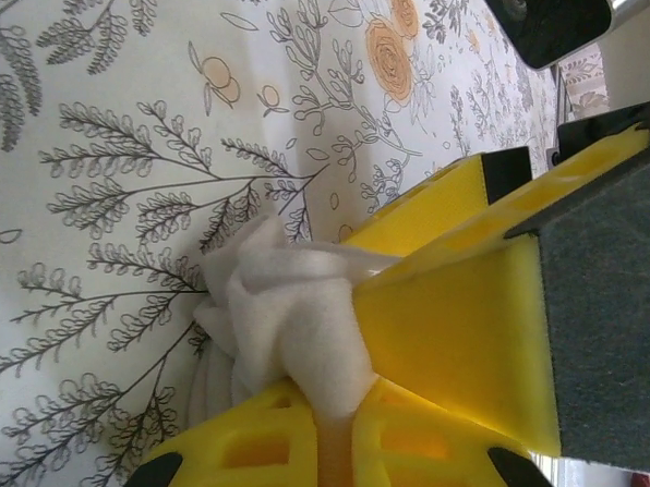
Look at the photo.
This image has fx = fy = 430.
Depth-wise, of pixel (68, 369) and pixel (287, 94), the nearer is pixel (68, 369).
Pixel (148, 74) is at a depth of 4.1 in.
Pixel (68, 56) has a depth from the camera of 3.5 in.
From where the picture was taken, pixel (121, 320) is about 3.6 in away.
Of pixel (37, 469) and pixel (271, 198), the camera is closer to pixel (37, 469).
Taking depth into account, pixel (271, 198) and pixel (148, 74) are 1.8 in apart.
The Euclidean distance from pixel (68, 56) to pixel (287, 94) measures 2.6 in.
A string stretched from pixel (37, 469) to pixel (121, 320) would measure 1.2 in.
